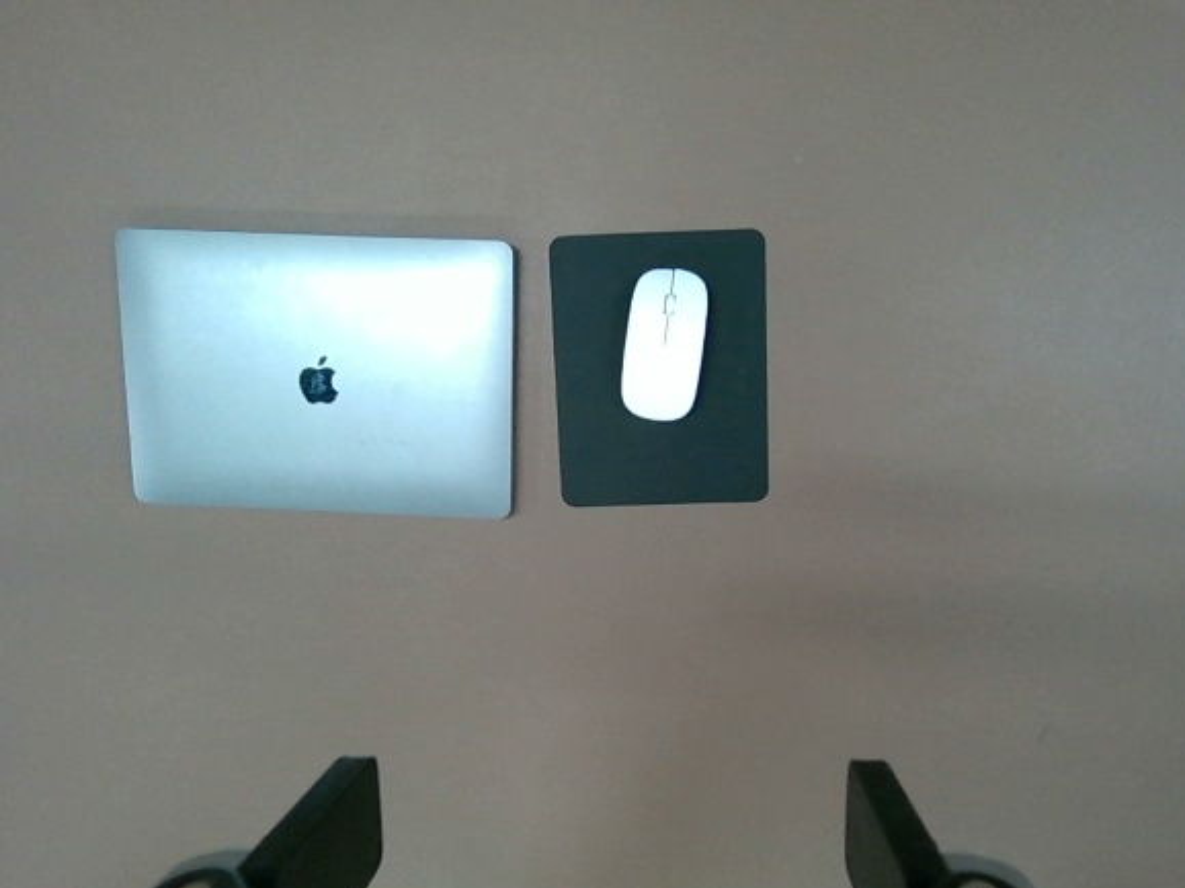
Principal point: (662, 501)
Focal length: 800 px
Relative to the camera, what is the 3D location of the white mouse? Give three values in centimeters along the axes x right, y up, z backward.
(0.4, 14.3, -59.0)
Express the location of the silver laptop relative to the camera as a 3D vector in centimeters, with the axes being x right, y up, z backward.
(-27.3, 10.1, -61.1)
